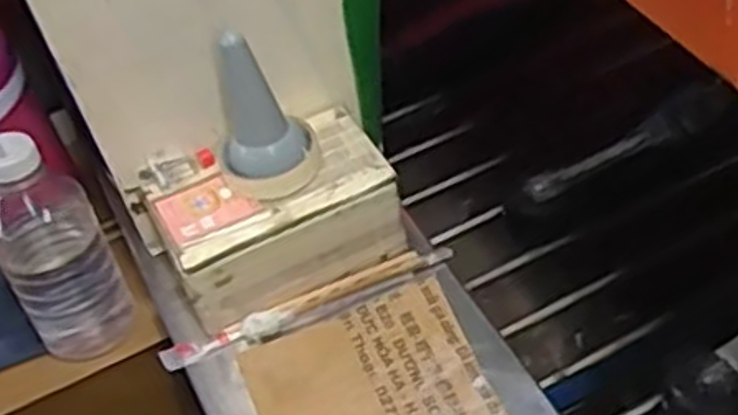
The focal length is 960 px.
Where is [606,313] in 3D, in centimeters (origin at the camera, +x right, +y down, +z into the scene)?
(24.5, 10.9, 97.5)

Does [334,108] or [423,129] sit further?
[423,129]

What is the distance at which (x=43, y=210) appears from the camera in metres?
0.870

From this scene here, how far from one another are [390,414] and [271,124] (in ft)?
0.901

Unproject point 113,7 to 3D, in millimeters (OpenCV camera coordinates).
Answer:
(-190, -149, 747)

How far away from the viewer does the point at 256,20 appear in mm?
792

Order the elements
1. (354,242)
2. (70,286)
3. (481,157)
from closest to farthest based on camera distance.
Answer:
(354,242), (70,286), (481,157)

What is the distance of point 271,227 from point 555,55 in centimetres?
47.0

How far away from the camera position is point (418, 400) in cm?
75.4

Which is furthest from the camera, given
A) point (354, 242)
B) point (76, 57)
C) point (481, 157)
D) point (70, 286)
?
point (481, 157)

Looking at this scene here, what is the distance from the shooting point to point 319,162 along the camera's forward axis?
831 millimetres

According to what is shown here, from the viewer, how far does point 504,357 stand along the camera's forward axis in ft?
2.586

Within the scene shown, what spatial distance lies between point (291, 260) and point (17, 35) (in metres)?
0.501

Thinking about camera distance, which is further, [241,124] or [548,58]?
[548,58]

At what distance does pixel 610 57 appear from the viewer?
1094 millimetres

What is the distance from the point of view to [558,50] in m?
1.112

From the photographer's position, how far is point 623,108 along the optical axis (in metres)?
1.037

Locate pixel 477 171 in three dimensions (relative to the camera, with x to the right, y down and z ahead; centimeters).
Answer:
(11.5, -3.8, 101.7)

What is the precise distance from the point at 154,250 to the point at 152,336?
97 millimetres

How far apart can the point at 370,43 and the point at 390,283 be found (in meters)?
0.218

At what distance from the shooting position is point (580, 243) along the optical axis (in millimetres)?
957

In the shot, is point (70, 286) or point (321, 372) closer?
point (321, 372)

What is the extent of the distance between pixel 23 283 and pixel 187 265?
0.687ft
